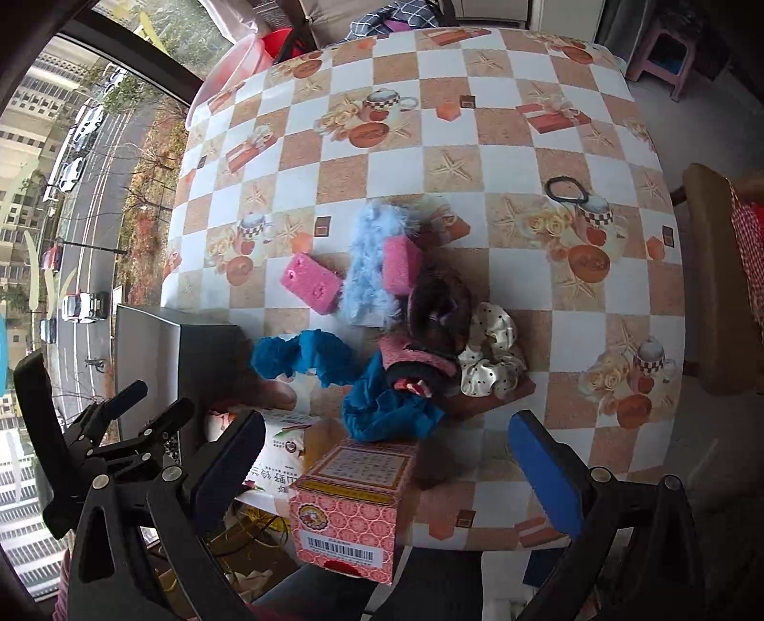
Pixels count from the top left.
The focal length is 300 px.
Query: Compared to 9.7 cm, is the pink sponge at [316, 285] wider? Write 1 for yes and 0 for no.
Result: 0
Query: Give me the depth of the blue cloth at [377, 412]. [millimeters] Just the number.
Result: 262
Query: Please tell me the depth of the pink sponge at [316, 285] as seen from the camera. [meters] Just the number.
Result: 0.306
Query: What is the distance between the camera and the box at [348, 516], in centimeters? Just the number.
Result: 16.0
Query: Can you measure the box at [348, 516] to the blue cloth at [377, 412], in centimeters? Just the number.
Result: 11.2
